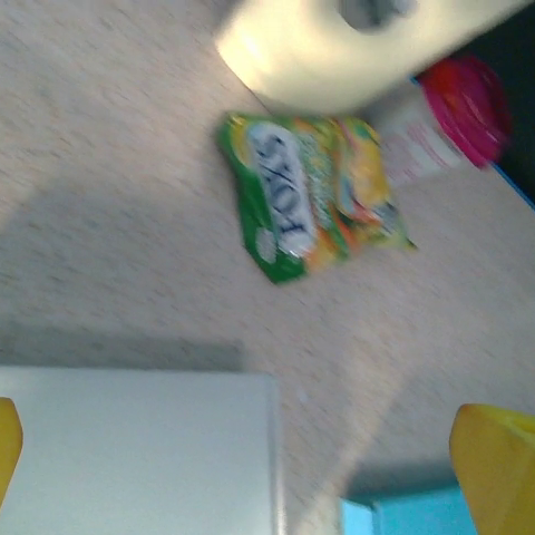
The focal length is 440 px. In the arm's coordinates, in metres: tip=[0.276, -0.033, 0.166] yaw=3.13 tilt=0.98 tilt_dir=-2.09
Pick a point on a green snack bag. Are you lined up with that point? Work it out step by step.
Green snack bag: pixel (313, 188)
Spot straight below the gripper: (69, 421)
Offset right in the picture ~ 0.155 m
Offset up in the picture ~ 0.164 m
Picture right, in the arm's axes = (cos(yaw), sin(yaw)) = (cos(3.13), sin(3.13)) = (-1.000, 0.012)
Picture up, in the arm's axes = (-sin(yaw), cos(yaw)) = (-0.012, -1.000)
Move = offset right * picture right + offset up * picture up = 0.155 * (-1.000, 0.012) + 0.164 * (-0.012, -1.000) = (-0.157, -0.162) m
New position = tip + move = (0.276, -0.033) + (-0.157, -0.162) = (0.119, -0.195) m
Distance to move = sqrt((-0.157)**2 + (-0.162)**2) = 0.226 m
Lined up (within 0.02 m)? 0.226 >= 0.02, so no
